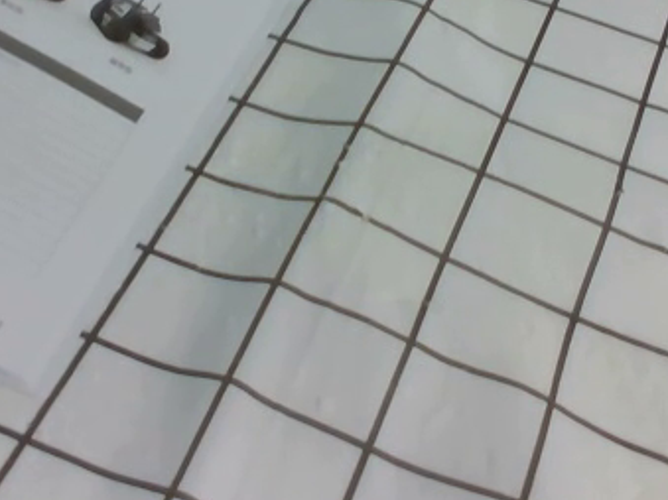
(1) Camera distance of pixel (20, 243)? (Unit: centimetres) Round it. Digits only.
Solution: 38
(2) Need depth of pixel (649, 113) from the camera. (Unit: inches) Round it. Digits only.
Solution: 18
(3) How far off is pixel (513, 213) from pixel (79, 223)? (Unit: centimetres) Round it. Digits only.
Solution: 15
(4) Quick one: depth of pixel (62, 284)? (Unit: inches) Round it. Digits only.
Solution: 15
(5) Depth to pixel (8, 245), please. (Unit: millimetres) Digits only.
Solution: 375
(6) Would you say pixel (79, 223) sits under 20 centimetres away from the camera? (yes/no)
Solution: No.
